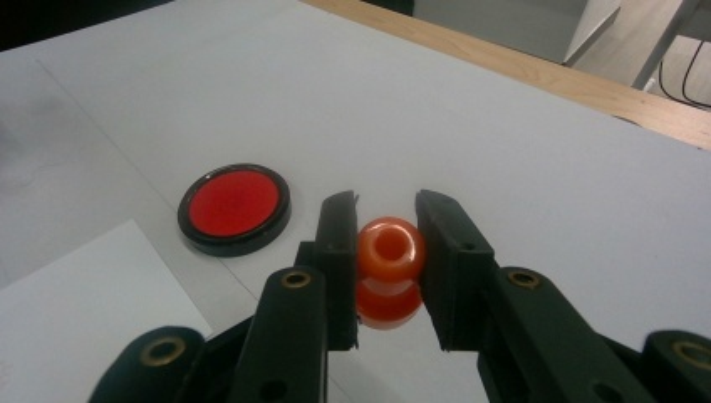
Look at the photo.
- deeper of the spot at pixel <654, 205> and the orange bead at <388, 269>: spot at pixel <654, 205>
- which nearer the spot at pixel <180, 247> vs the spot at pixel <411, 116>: spot at pixel <180, 247>
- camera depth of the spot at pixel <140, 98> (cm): 33.4
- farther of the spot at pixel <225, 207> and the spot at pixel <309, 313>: spot at pixel <225, 207>
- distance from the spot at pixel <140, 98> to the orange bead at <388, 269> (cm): 33.8
